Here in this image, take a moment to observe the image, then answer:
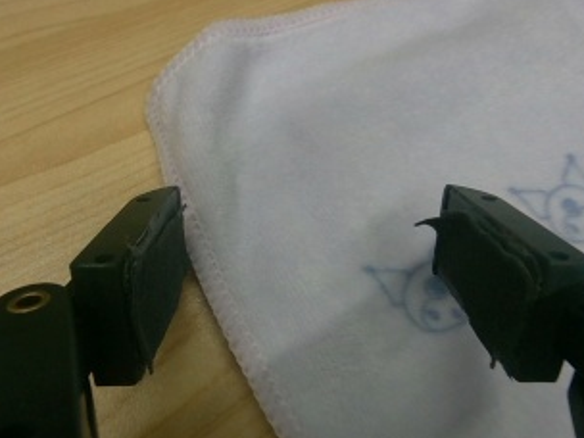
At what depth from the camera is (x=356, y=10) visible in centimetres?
14.9

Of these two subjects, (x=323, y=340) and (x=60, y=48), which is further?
(x=60, y=48)

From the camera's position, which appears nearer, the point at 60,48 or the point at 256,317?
the point at 256,317

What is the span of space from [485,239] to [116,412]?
87 millimetres

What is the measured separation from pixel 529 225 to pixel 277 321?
54 mm

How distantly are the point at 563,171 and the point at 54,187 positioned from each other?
0.15m

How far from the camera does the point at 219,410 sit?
9.5 cm

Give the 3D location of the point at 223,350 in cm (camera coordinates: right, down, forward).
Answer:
(-1.6, 3.2, 9.9)

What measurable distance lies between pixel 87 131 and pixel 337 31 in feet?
0.28

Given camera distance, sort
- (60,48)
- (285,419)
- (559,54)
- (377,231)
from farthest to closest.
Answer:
(559,54), (60,48), (377,231), (285,419)

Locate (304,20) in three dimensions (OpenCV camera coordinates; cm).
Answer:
(0.4, -6.8, 14.4)

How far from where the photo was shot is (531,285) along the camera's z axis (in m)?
0.07

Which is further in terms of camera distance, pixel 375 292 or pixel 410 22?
pixel 410 22

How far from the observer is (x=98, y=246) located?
0.07m

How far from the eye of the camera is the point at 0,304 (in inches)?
2.50

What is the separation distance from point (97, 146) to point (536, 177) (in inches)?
5.08

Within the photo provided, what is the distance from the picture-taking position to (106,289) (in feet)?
0.21

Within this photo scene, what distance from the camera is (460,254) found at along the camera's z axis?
0.09 meters

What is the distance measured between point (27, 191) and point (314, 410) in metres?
0.09

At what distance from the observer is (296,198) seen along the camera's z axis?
107 millimetres

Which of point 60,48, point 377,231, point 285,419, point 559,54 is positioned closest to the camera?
point 285,419

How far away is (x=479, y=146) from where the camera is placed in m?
0.13

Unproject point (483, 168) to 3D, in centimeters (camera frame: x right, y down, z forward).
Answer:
(5.6, -1.5, 12.3)
